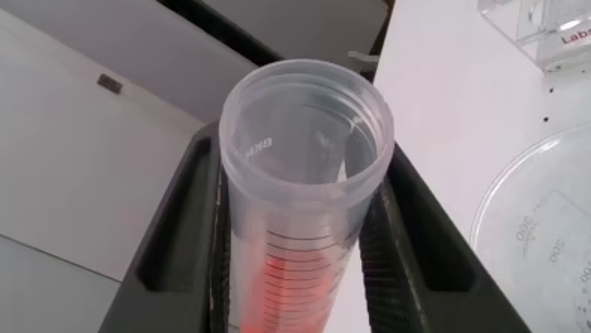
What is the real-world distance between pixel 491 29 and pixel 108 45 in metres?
0.854

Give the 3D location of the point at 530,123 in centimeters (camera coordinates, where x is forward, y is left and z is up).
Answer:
(32.7, -14.9, 2.8)

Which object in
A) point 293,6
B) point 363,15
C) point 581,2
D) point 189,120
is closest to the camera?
point 581,2

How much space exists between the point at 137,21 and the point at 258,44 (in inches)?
24.27

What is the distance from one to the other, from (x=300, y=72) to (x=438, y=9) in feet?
1.320

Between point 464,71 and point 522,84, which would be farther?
point 464,71

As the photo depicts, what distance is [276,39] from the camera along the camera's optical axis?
5.306 feet

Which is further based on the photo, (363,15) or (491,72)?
(363,15)

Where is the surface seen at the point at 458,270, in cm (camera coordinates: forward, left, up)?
(8.6, -2.7, -1.8)

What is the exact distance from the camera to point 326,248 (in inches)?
4.10

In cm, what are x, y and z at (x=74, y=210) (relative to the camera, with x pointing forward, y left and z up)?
(94.2, 44.9, -9.0)

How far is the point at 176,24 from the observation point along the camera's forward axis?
1077mm

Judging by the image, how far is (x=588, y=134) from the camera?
7.08 inches

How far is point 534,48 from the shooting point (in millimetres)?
320

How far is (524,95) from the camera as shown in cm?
34.2

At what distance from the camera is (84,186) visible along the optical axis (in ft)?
3.014

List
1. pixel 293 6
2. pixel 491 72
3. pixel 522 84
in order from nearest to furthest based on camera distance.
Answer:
pixel 522 84
pixel 491 72
pixel 293 6

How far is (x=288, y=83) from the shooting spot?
0.341 feet

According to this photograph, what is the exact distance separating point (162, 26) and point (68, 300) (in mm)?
635

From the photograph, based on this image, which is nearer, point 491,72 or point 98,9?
point 491,72

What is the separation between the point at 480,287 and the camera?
0.082 meters

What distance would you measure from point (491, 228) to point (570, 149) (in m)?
0.040

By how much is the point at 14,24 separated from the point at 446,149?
2.450ft
